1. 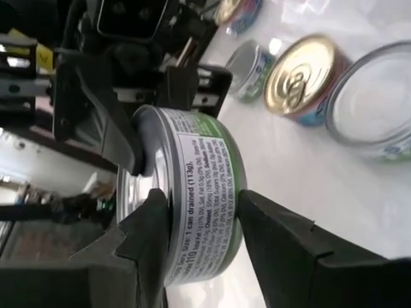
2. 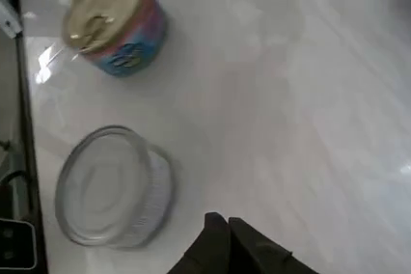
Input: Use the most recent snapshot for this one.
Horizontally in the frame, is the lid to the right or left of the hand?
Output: left
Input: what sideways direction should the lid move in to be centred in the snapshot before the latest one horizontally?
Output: left
